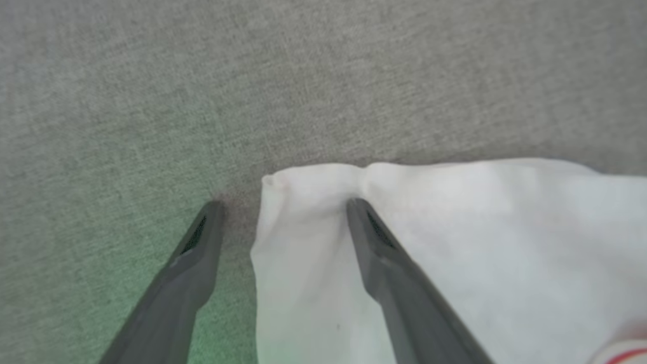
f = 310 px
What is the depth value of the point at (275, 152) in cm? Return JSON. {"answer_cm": 11.2}
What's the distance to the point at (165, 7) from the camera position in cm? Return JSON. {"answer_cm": 10.1}
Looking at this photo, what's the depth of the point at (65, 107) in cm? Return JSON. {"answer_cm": 9.9}
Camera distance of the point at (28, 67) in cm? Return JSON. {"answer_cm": 9.6}
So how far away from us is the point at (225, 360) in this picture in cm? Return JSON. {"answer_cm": 11.3}
